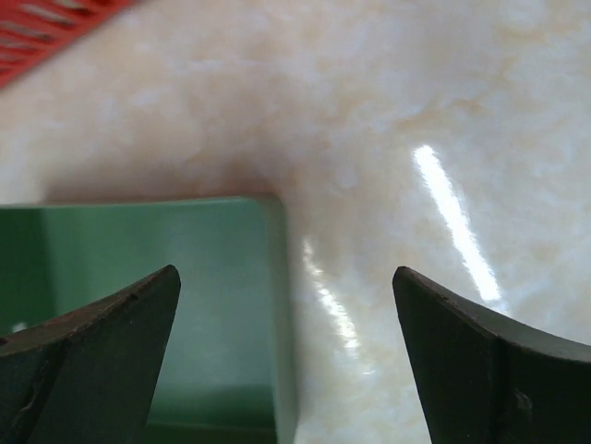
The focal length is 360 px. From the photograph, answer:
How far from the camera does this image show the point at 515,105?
214 mm

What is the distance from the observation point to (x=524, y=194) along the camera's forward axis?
0.719 ft

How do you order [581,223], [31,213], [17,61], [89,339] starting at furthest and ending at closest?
[31,213] → [17,61] → [581,223] → [89,339]

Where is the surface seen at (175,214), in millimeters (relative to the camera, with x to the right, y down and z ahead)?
(-87, -8, 262)

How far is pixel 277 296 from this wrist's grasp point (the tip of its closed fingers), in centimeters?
8.3

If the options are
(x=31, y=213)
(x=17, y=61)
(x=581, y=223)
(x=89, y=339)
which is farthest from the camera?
(x=31, y=213)

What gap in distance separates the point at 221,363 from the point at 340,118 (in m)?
0.196

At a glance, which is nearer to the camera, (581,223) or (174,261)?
(581,223)

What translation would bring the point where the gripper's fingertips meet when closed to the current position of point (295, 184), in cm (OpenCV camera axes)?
(0.4, -4.7, 9.5)

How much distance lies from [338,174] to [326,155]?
1.4 centimetres

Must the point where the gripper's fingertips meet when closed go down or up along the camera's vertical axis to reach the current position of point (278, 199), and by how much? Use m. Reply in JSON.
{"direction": "up", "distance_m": 0.037}

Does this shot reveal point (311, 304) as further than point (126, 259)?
No

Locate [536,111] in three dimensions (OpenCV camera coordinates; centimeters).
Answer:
(14.3, -6.7, 21.2)

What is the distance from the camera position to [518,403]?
0.224 ft

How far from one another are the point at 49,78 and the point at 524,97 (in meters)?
0.325

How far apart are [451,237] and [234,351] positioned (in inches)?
6.81

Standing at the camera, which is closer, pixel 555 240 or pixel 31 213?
pixel 555 240

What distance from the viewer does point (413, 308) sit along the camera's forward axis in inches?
4.95

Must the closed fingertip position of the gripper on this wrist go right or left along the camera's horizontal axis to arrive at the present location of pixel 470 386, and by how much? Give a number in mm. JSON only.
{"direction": "right", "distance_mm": 46}

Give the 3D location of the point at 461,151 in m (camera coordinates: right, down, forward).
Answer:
(0.103, -0.046, 0.222)

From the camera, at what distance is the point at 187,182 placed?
0.257 meters

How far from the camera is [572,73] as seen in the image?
0.679 feet

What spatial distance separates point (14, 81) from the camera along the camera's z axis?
271mm

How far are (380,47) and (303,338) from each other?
0.199m

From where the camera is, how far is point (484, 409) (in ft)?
0.262

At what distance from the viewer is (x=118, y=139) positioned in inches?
10.33

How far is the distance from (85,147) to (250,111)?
0.429 ft
